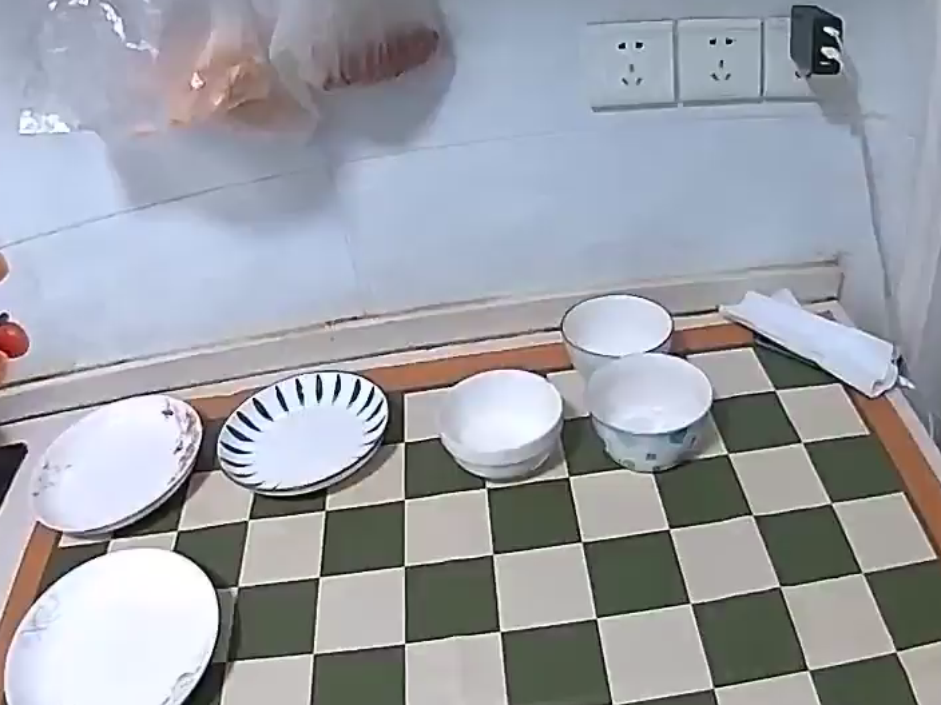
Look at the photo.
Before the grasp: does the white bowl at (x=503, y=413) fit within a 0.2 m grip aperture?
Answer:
yep
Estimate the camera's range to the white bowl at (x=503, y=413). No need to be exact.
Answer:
about 76 cm
